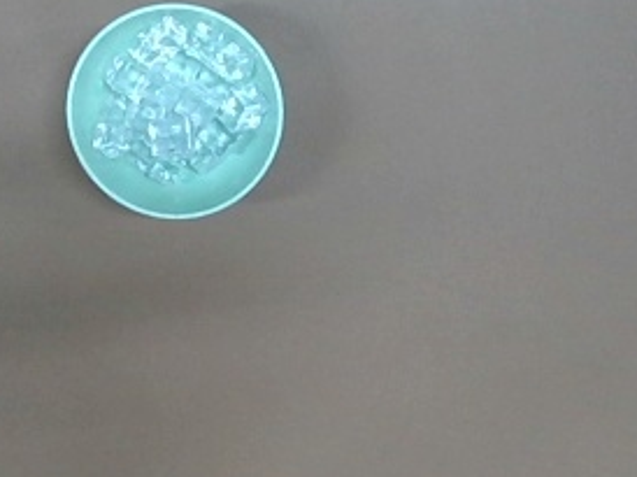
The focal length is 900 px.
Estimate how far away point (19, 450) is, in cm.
66.5
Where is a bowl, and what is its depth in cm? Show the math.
Position in the image: (94, 145)
Edge pixels: (98, 34), (252, 188)
Apparent size = sqrt((252 - 98)^2 + (188 - 34)^2) = 218 px
Actual size ≈ 13.5 cm
Depth = focal length * actual size / apparent size = 900 * 13.5 / 218 = 55.7 cm
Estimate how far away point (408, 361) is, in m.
0.653
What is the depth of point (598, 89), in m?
0.609
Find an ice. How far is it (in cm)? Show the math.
Position in the image: (177, 98)
Edge pixels: (127, 154), (239, 43)
Apparent size = sqrt((239 - 127)^2 + (154 - 43)^2) = 158 px
Actual size ≈ 10.2 cm
Depth = focal length * actual size / apparent size = 900 * 10.2 / 158 = 58.1 cm
